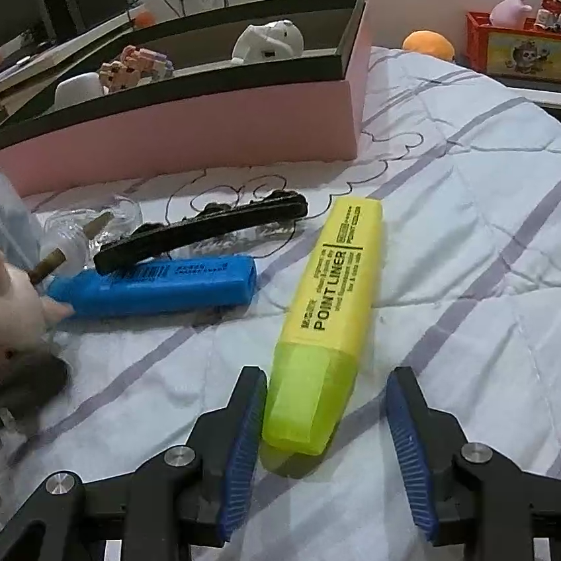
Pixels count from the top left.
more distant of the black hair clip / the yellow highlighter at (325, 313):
black hair clip
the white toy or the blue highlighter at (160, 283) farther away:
white toy
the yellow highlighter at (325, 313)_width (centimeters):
2.6
